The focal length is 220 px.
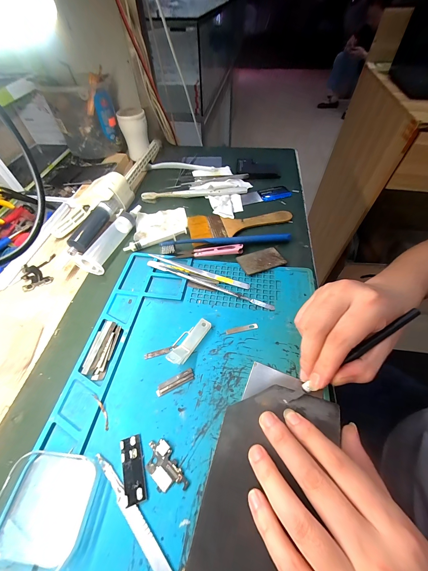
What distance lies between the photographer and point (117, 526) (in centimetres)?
16.2

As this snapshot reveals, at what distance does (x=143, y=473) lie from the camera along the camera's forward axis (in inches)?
7.03

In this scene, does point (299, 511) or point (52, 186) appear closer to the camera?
point (299, 511)

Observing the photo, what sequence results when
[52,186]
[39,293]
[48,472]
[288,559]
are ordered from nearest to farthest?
1. [288,559]
2. [48,472]
3. [39,293]
4. [52,186]

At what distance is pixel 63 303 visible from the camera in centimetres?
28.3

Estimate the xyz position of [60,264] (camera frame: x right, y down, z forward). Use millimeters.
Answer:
(-219, -30, 320)

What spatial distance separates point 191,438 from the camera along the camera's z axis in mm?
194

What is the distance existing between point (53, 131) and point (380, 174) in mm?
820

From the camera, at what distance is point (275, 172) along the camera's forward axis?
425 mm

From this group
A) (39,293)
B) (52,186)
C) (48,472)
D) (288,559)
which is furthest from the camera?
(52,186)

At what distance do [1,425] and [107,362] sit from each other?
101 mm

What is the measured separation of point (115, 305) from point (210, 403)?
155 mm

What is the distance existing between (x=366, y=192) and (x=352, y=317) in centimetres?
65.9

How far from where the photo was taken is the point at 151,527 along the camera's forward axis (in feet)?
0.531

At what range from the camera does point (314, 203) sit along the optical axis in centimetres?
99.0

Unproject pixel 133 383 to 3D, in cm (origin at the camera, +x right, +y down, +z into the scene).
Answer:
(-7.9, 9.6, 22.1)

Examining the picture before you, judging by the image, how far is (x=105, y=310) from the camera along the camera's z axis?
26.5 centimetres

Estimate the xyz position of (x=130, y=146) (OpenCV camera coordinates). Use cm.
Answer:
(-17.5, -28.9, 46.9)

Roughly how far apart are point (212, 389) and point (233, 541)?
97 millimetres

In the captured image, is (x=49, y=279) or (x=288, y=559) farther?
(x=49, y=279)

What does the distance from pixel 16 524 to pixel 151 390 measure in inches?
4.77

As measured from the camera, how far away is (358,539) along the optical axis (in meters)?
0.130

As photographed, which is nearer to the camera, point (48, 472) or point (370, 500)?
point (370, 500)
